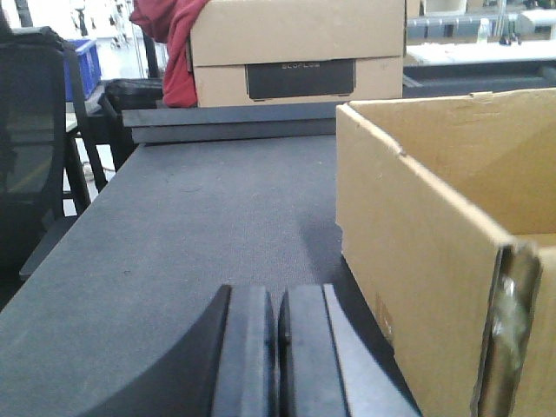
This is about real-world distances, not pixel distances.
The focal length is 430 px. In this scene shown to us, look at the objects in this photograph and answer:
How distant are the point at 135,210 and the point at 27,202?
1.471 ft

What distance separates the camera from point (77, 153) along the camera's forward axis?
1404 mm

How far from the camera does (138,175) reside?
828mm

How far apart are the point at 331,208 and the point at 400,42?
1.596 ft

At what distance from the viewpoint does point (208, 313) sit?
3.63 inches

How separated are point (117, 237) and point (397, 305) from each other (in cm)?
41.4

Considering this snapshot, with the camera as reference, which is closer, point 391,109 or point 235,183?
point 391,109

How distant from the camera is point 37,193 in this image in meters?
1.003

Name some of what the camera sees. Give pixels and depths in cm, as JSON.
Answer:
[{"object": "black office chair", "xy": [35, 147], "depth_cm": 106.8}, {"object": "carton", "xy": [435, 253], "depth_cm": 26.2}, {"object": "red cloth", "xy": [170, 43], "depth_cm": 92.5}]

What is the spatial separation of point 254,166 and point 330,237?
296mm

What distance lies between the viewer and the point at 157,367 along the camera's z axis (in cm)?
7.7

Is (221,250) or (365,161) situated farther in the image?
(221,250)

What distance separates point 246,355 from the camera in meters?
0.076

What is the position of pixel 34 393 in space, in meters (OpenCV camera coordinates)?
(-0.200, 0.176, 0.371)

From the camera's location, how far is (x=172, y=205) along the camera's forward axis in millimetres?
701

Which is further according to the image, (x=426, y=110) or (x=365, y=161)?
(x=426, y=110)

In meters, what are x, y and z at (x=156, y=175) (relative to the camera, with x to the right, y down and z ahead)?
(-0.212, -0.026, 0.819)

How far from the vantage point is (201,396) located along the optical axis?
66 millimetres
